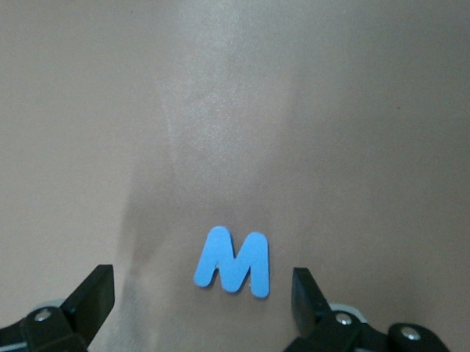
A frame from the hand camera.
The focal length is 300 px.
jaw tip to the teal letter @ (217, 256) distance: 1.9 cm
